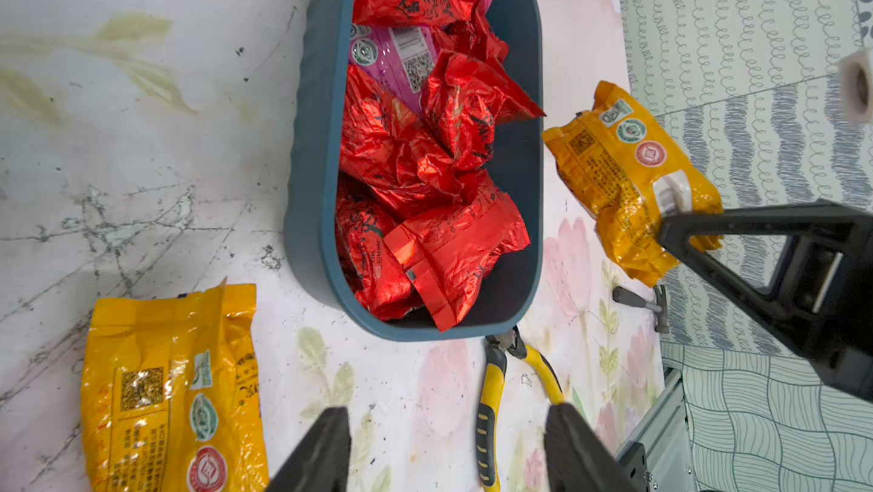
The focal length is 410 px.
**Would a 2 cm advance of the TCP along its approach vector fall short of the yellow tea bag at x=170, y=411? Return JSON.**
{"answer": true}

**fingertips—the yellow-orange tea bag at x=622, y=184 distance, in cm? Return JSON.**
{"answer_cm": 18.3}

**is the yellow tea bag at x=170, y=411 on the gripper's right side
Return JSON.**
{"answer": false}

